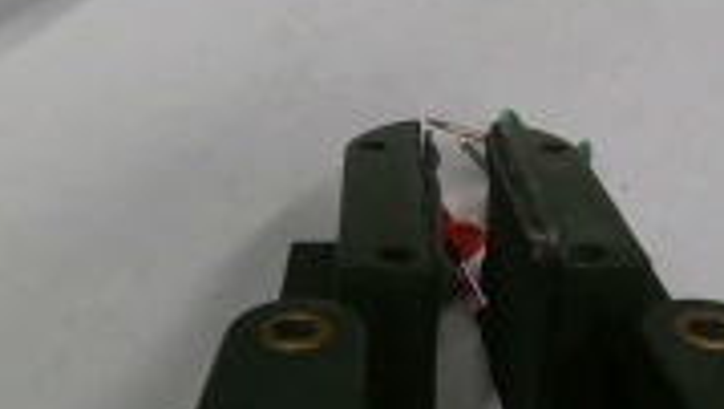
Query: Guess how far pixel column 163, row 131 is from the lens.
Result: It's 11.9cm away.
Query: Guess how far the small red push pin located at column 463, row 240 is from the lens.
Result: It's 10.1cm away.
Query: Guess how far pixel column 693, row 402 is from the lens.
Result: It's 6.2cm away.
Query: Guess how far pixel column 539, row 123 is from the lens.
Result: It's 12.6cm away.
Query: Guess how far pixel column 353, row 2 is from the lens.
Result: It's 13.3cm away.
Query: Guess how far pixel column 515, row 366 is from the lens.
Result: It's 8.5cm away.
